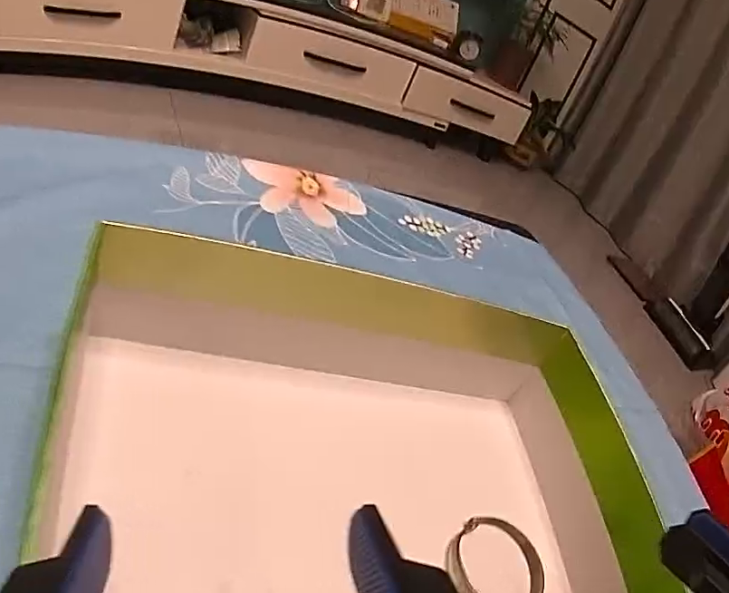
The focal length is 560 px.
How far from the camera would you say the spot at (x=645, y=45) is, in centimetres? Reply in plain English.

The distance between the lens and the spot at (x=645, y=45) is 227.3 centimetres.

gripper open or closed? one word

Open

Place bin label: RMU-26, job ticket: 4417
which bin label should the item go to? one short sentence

It should go to bin RMU-26.

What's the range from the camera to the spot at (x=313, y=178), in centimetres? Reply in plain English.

Seen from the camera, the spot at (x=313, y=178) lies at a depth of 48.6 centimetres.

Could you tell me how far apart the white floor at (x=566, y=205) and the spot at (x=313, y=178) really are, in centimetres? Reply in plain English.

The white floor at (x=566, y=205) and the spot at (x=313, y=178) are 230.3 centimetres apart.

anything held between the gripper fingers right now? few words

No, nothing held

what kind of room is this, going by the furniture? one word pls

Lounge

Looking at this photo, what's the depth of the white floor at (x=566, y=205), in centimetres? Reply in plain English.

From where the picture was taken, the white floor at (x=566, y=205) is about 252.3 centimetres away.

